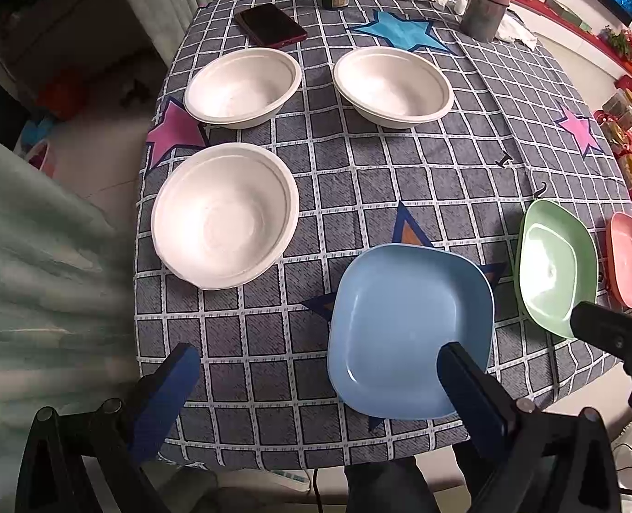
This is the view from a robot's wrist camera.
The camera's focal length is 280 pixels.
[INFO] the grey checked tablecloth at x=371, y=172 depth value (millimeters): 278
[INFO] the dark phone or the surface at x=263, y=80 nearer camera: surface at x=263, y=80
